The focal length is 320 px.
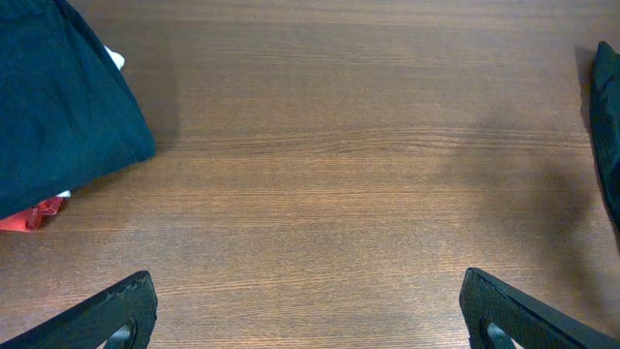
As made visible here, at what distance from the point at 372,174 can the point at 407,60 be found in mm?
238

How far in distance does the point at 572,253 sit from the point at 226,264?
429 millimetres

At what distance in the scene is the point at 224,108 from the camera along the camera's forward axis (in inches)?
17.87

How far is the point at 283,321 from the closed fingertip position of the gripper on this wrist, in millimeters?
266

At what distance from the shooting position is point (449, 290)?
1.186 feet

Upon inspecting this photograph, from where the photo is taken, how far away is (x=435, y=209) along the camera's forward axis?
408 millimetres

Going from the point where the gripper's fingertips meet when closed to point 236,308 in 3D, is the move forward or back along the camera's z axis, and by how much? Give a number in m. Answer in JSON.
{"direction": "forward", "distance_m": 0.237}

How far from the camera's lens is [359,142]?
447mm

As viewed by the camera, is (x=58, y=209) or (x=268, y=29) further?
(x=268, y=29)

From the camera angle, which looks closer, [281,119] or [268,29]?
[281,119]

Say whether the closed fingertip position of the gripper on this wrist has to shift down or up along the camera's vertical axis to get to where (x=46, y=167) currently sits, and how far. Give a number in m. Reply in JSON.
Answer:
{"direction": "up", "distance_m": 0.042}

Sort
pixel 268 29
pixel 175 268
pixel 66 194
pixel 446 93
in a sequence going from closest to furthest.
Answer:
1. pixel 175 268
2. pixel 66 194
3. pixel 446 93
4. pixel 268 29

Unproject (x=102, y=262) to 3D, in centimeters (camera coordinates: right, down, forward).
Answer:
(-22.9, 9.5, 34.1)

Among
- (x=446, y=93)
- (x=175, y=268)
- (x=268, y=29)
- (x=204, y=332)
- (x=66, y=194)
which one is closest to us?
(x=204, y=332)

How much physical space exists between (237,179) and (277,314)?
169mm

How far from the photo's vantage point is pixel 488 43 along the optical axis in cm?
57.8

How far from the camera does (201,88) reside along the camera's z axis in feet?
1.534

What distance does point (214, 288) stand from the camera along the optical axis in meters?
0.340

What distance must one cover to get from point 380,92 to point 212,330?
1.304 feet

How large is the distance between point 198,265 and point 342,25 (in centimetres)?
46.4

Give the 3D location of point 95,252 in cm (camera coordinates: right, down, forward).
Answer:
(-23.9, 8.5, 34.5)

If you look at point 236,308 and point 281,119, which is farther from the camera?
point 281,119

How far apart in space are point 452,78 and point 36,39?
0.563 m

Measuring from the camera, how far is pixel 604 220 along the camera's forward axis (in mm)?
422

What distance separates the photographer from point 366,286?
355mm

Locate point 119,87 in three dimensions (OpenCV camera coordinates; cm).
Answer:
(-22.4, -10.3, 36.5)

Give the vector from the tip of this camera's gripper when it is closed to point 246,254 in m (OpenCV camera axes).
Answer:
(-0.073, 0.057, 0.265)
